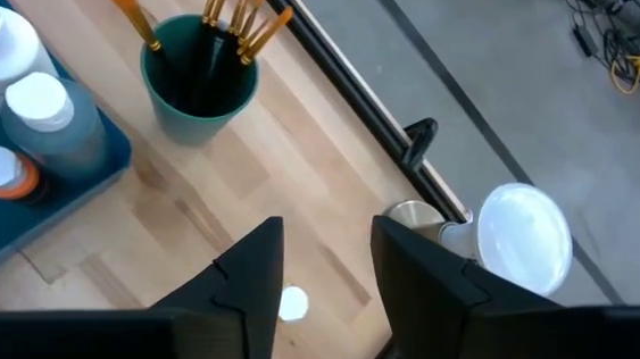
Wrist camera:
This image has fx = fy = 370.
Question: The arm nudges the dark cup directly toward the small orange bottle at (2, 170). In which image direction does the dark cup move, left or right?
Answer: Left

Question: If this image is rotated 90 degrees clockwise, would the cap at (38, 99) end up below or above the gripper?
Answer: Above

Question: To reach the cap at (38, 99) starting at the dark cup, which would be the wrong way to move in the image, right or left?
Answer: Right

